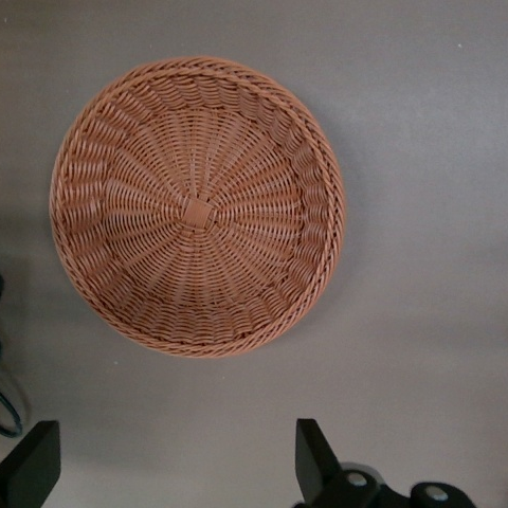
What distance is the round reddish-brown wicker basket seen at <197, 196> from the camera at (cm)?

Around 43.8cm.

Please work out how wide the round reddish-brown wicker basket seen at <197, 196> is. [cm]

Around 28.8cm.

